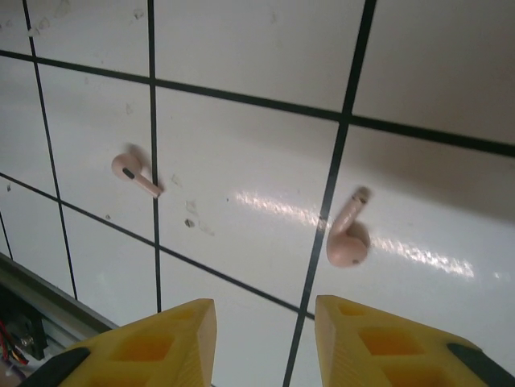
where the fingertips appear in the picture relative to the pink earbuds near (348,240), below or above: below
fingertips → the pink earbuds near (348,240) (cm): 5.7
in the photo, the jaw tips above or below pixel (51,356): above
